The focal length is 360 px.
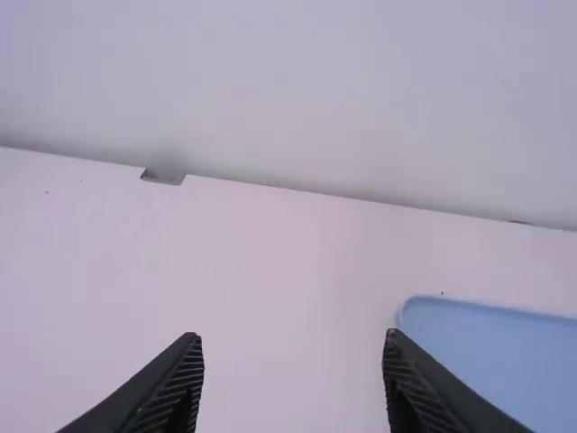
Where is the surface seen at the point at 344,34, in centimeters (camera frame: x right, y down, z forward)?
(6.6, -22.1, 41.8)

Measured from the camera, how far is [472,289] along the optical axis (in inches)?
17.56

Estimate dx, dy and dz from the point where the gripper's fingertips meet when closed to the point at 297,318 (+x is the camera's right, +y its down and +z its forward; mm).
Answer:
(9, 73, 295)

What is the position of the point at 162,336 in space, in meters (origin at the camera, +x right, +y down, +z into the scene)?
(-0.129, 0.118, 0.358)

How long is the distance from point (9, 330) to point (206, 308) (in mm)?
192

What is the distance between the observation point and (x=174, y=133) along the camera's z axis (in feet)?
1.765

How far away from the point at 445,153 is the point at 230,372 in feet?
1.344

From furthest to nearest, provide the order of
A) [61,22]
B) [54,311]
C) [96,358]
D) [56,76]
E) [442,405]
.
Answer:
[56,76], [61,22], [54,311], [96,358], [442,405]

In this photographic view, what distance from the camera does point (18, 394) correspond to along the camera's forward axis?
1.007ft

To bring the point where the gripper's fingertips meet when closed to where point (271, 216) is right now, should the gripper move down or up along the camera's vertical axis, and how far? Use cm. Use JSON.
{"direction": "up", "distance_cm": 4.2}

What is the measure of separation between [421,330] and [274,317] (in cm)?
16.5

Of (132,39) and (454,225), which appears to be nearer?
(132,39)

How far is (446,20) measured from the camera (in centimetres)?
39.6

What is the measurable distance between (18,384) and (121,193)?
0.273 m

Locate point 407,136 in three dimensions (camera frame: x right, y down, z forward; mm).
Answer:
(167, -119, 498)

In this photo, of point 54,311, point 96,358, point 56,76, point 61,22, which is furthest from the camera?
point 56,76

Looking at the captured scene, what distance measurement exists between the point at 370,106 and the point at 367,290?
0.243 meters

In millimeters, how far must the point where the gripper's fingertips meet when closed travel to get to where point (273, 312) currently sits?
306

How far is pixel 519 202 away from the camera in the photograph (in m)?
0.551

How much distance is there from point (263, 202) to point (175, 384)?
458 millimetres

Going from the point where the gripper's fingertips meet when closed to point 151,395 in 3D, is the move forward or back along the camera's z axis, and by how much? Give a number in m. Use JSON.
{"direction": "back", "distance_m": 0.030}

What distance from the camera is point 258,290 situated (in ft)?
1.352

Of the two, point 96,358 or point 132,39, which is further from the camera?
point 132,39

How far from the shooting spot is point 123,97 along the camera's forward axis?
20.01 inches

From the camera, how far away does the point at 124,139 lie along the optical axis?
0.556 meters

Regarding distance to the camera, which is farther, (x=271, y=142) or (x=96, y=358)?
(x=271, y=142)

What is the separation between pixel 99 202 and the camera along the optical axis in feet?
1.619
